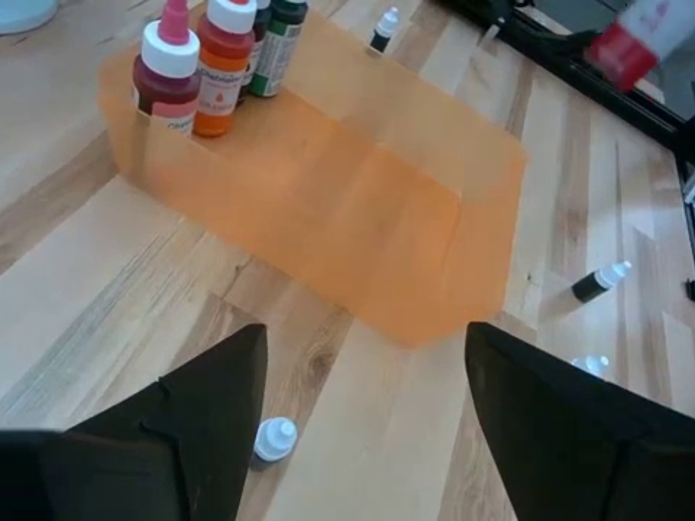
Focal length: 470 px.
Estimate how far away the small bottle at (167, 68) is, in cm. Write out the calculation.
Real span: about 3.1 cm
Edges: (133, 68), (196, 68)
Apparent span = 196 - 133 = 63 px
Depth = focal length * real span / apparent span = 470 * 3.1 / 63 = 23.1 cm
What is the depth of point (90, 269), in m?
0.255
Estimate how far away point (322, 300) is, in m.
0.301
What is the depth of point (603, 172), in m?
0.541
